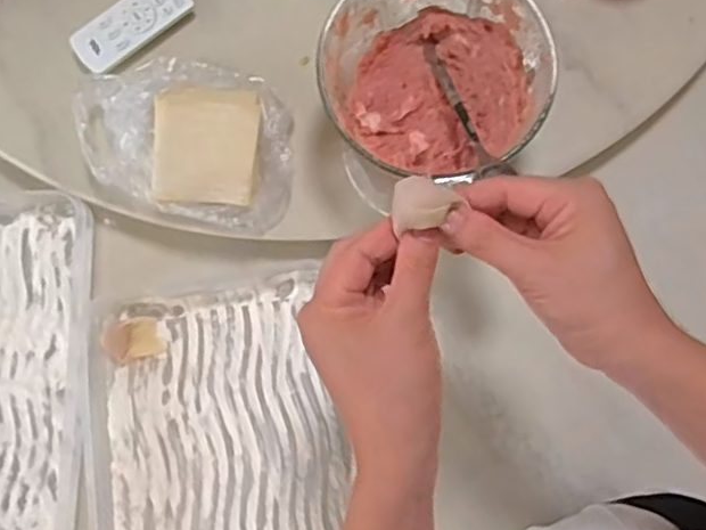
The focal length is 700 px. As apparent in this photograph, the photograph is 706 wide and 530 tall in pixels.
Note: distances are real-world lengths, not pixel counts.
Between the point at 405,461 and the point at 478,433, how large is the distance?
0.296m

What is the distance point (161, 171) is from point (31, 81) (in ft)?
0.560

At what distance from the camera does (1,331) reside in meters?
0.653

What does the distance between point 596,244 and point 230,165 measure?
325 millimetres

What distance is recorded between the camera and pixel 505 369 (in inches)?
24.52

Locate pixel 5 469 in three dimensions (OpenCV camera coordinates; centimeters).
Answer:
(-29.1, 16.7, 64.4)

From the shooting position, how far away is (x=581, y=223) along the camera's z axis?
334mm

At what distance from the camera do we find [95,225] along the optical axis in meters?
0.655

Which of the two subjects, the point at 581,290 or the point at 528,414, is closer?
the point at 581,290

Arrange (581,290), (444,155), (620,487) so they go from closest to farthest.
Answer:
(581,290), (444,155), (620,487)

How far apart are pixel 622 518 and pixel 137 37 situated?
0.536 meters

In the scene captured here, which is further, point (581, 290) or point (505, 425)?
point (505, 425)

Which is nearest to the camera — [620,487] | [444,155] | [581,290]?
[581,290]

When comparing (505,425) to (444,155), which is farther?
(505,425)

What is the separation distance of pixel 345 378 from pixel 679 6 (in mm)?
485

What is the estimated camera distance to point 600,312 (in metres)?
0.328

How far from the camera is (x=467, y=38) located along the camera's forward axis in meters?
0.554

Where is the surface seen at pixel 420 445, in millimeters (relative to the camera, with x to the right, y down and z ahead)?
(33, 83, 344)

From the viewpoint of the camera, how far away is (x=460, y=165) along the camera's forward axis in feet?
1.811

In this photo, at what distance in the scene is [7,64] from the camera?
63.2cm

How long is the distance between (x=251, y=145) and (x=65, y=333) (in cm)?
24.4

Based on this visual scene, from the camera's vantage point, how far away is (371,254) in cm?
36.5

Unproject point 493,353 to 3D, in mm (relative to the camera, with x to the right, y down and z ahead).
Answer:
(125, 76, 624)
